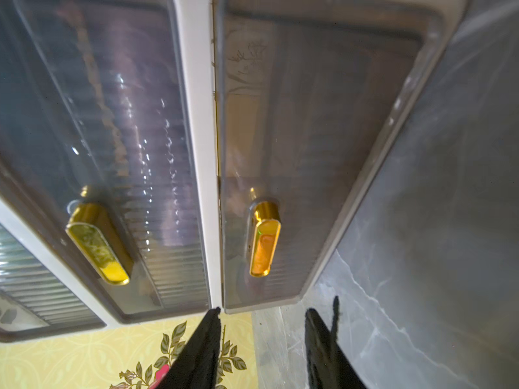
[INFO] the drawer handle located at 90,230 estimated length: 4.3 centimeters
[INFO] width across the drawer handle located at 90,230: 1.7 centimeters
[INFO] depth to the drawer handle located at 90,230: 9.2 centimeters
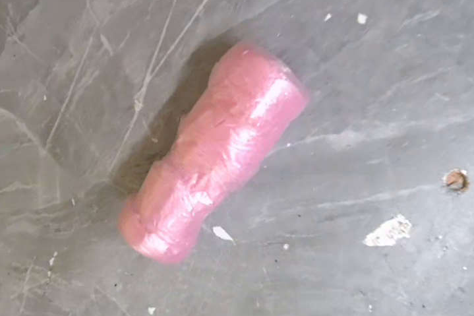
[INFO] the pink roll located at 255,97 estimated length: 10.1 centimeters
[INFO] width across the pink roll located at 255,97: 3.6 centimeters
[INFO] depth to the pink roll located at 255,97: 18.4 centimeters
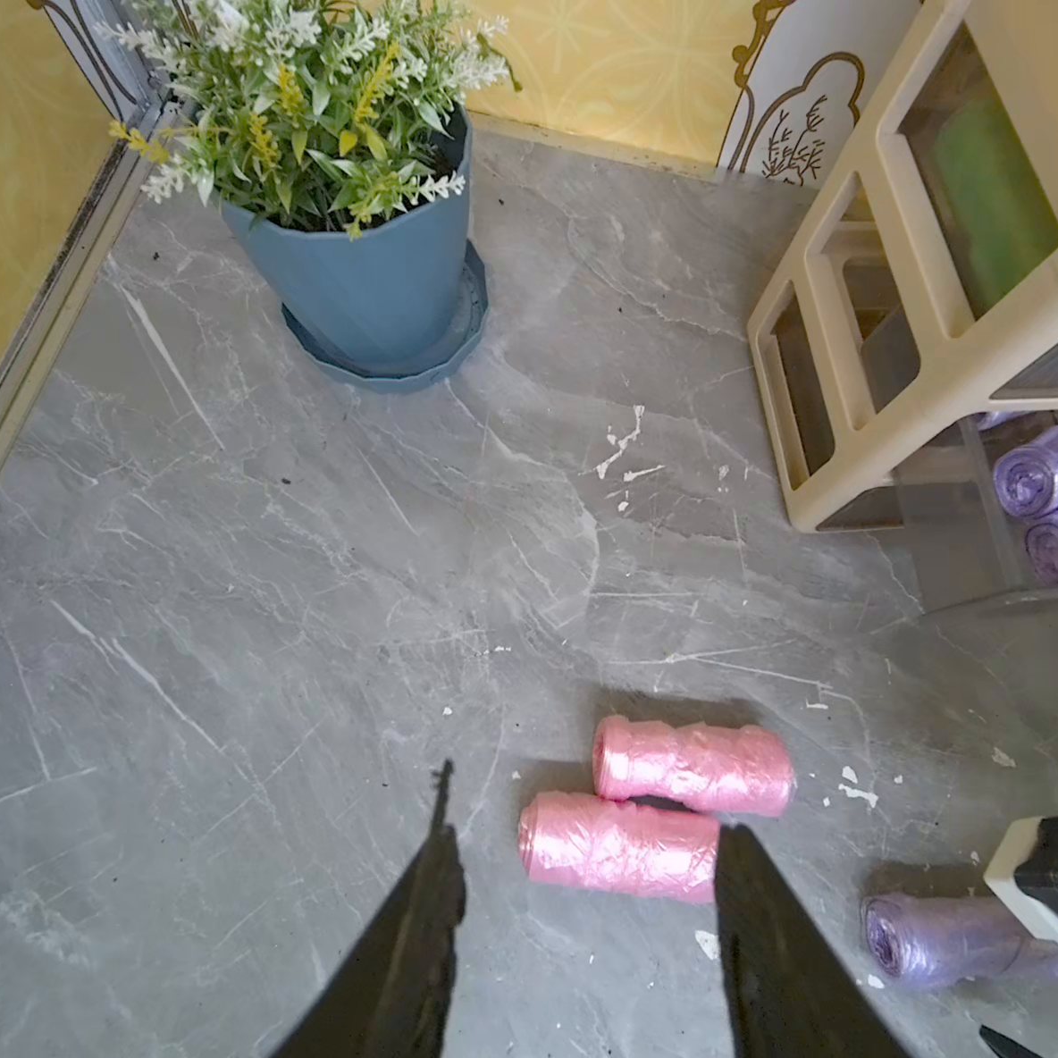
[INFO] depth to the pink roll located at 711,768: 30.8 centimeters
